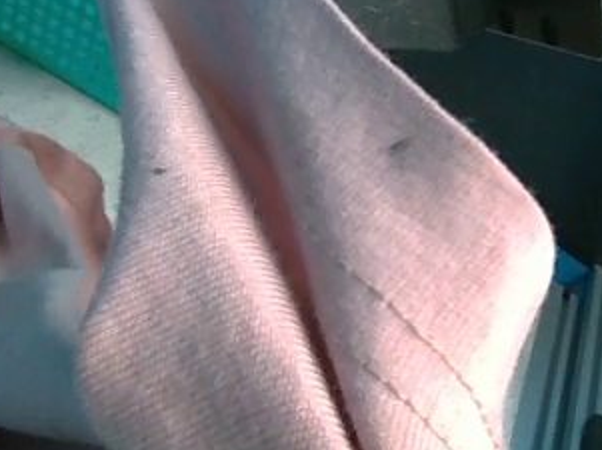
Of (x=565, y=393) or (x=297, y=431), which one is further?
(x=565, y=393)

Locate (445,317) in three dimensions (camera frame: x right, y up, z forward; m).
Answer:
(0.013, -0.008, 0.069)

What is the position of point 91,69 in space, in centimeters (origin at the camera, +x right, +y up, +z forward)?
(-13.8, 10.4, 54.8)

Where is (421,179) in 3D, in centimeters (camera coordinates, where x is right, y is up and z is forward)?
(1.1, 0.4, 7.2)

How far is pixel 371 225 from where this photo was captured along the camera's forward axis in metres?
0.072

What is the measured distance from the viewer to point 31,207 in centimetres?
42.0

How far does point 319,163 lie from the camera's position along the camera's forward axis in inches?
2.97

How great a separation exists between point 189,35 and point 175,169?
0.019 metres

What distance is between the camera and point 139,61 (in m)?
0.086

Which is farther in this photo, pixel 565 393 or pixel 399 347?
pixel 565 393

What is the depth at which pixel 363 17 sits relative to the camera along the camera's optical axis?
0.495ft

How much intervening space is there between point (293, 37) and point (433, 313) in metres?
0.031

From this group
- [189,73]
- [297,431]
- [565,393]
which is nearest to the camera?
[297,431]

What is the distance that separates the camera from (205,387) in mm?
71

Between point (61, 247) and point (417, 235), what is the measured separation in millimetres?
357

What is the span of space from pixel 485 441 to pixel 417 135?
0.094 ft

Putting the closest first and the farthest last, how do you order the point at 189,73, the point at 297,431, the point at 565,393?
the point at 297,431
the point at 189,73
the point at 565,393

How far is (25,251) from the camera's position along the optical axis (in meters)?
0.402

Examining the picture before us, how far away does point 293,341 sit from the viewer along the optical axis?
7.1 centimetres

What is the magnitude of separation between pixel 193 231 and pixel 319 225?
0.012 meters

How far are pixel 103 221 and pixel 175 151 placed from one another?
39.2cm

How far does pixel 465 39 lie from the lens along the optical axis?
0.161 meters
